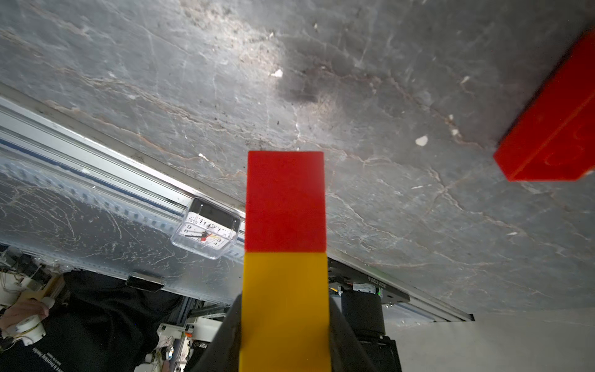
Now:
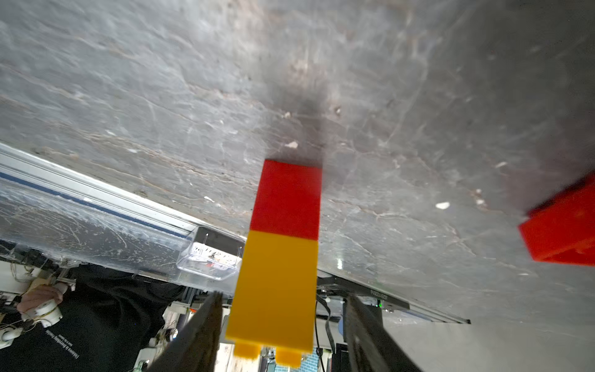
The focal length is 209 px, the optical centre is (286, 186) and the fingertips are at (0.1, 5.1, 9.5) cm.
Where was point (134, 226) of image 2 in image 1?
[129, 203]
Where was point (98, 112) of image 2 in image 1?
[102, 49]
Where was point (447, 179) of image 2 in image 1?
[420, 104]
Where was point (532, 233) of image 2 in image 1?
[505, 157]
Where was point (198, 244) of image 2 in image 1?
[193, 215]
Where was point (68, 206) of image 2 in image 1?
[65, 180]
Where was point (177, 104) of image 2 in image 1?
[173, 32]
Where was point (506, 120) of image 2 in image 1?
[460, 23]
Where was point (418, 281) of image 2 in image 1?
[413, 257]
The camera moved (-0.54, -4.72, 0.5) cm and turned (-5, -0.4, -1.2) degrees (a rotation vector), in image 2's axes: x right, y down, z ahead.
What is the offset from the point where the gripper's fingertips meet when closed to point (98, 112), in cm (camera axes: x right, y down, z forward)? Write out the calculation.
Same point in image 1: (102, 49)
Lens distortion: small
Without the rotation = (102, 49) rotated by (5, 0.4, 1.2) degrees = (96, 18)
Disparity in y = 18 − 112 = -94 px
Pixels from centre = 18 − 186 = -168 px
Depth = (focal length × move down − pixels from centre × move ahead) ÷ disparity = (209 × (-4.72) − (-168) × 0.5) ÷ (-94) = (-986.48 − (-84)) ÷ (-94) = -902.48 ÷ (-94) = 9.6 cm
Right of the camera ≈ -8.7 cm
Down from the camera ≈ -3.2 cm
From the fingertips = (right, down, depth) − fingertips = (-8.7, -3.2, 9.6) − (0.1, 5.1, 9.5) = (-8.8, -8.3, 0.1) cm
If I closed now, would that point be between the fingertips? no
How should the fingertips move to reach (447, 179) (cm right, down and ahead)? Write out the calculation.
Same point in image 1: (420, 104)
Lens distortion: small
Without the rotation = (420, 104) rotated by (5, 0.4, 1.2) degrees = (429, 85)
Disparity in y = 85 − 179 = -94 px
Pixels from centre = 85 − 186 = -101 px
Depth = (focal length × move down − pixels from centre × move ahead) ÷ disparity = (209 × (-4.72) − (-101) × 0.5) ÷ (-94) = (-986.48 − (-50.5)) ÷ (-94) = -935.98 ÷ (-94) = 10.0 cm
Right of the camera = (x − centre x) × depth ÷ focal length = (447 − 286) × 10.0 ÷ 209 = 7.7 cm
Down from the camera = (y − centre y) × depth ÷ focal length = (179 − 186) × 10.0 ÷ 209 = -0.3 cm
From the fingertips = (right, down, depth) − fingertips = (7.7, -0.3, 10.0) − (0.1, 5.1, 9.5) = (7.6, -5.4, 0.5) cm
If I closed now, would that point be between the fingertips? no
